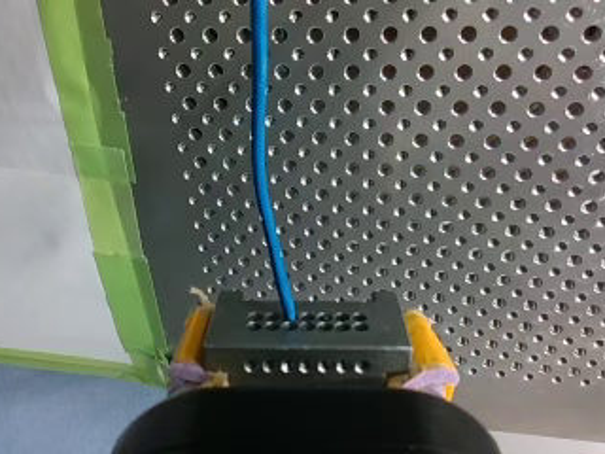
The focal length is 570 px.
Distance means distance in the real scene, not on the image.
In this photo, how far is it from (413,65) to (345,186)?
86 millimetres

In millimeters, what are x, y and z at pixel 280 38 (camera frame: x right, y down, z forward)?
(-12, -105, 320)

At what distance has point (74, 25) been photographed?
1.103 feet

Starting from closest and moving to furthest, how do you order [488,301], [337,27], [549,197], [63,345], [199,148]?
1. [337,27]
2. [549,197]
3. [199,148]
4. [488,301]
5. [63,345]

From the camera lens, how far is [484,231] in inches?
14.25

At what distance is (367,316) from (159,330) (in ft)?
1.21

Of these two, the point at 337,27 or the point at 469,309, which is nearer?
the point at 337,27

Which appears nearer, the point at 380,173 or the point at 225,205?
the point at 380,173

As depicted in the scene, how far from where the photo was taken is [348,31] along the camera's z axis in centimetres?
31.1

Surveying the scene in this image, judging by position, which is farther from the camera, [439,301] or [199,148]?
[439,301]

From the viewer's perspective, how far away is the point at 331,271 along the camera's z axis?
40.2cm

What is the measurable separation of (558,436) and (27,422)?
1.800ft

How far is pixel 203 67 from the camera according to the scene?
1.100ft

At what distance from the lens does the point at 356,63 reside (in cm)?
31.8

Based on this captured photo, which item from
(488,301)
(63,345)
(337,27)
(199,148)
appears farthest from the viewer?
(63,345)

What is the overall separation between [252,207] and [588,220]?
0.21 metres

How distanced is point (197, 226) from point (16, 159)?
136mm

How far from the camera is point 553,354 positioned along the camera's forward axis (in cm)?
40.7

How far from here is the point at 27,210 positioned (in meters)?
0.43

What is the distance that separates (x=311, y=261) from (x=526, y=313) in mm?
152

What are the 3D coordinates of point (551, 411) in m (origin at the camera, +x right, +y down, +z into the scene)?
(0.192, 0.143, 0.439)

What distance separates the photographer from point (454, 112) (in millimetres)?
324

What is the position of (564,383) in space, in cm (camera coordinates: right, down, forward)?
(19.4, 11.5, 42.0)
